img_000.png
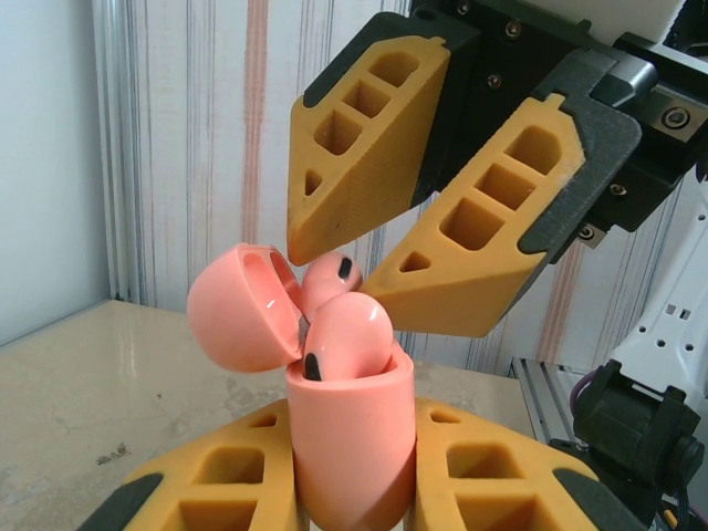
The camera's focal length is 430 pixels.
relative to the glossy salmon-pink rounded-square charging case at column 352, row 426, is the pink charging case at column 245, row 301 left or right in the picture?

Left.

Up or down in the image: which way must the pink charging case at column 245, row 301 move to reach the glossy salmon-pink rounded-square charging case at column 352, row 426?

Down.

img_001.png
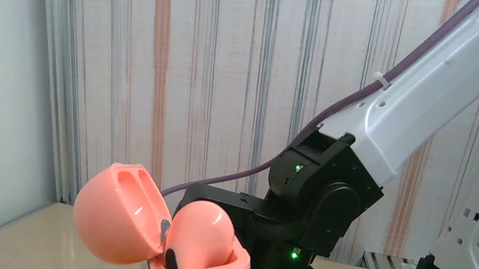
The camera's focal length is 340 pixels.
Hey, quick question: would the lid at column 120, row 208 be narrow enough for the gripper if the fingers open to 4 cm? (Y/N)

Y.

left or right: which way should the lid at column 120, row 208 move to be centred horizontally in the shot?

Right.

